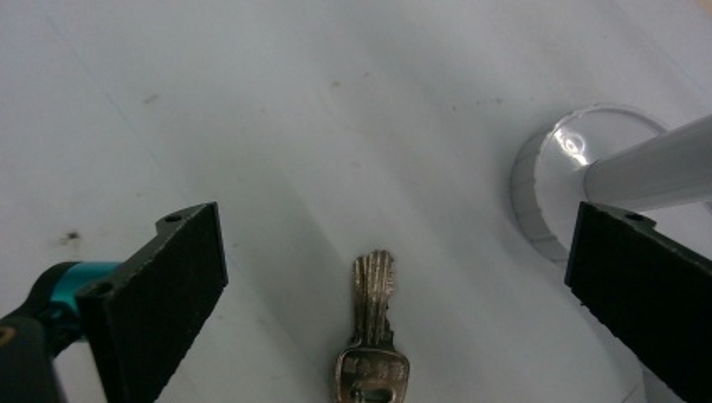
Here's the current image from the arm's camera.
(1) Verify: the spot at pixel (254, 178) has smaller depth from the camera than the spot at pixel (711, 188).
[A] No
[B] Yes
Solution: [A] No
(2) How far away does the key at (375, 336) sit from the point where this was shot?
[A] 8.2 centimetres
[B] 12.1 centimetres
[C] 5.6 centimetres
Solution: [B] 12.1 centimetres
(3) Farther one, the spot at pixel (140, 113) or the spot at pixel (687, 274)?
[A] the spot at pixel (687, 274)
[B] the spot at pixel (140, 113)
Solution: [B] the spot at pixel (140, 113)
(4) Compute the depth of the spot at pixel (125, 351) in camera coordinates.
[A] 5.7 centimetres
[B] 12.4 centimetres
[C] 2.6 centimetres
[D] 1.2 centimetres
Solution: [A] 5.7 centimetres
(5) Estimate depth: the spot at pixel (442, 306).
[A] 5.9 centimetres
[B] 8.6 centimetres
[C] 18.6 centimetres
[D] 12.7 centimetres
Solution: [D] 12.7 centimetres
(6) How far does the camera sit from the spot at pixel (74, 56)?
[A] 7.6 centimetres
[B] 4.2 centimetres
[C] 25.0 centimetres
[D] 13.8 centimetres
Solution: [D] 13.8 centimetres
